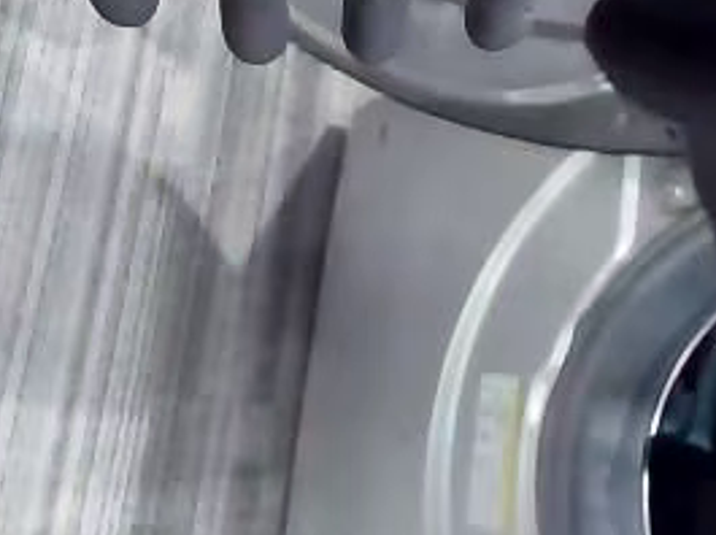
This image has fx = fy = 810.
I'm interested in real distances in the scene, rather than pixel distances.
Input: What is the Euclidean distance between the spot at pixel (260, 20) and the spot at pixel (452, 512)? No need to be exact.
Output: 44cm
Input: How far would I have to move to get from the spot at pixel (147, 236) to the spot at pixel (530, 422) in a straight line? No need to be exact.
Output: 34cm
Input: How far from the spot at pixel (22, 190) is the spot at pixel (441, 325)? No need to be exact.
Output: 32cm
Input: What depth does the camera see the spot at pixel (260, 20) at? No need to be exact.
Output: 17cm
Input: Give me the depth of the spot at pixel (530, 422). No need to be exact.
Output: 50cm
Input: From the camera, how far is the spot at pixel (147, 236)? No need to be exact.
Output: 66cm
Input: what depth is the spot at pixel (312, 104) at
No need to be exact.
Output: 74cm
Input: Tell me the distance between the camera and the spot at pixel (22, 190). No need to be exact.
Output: 62cm
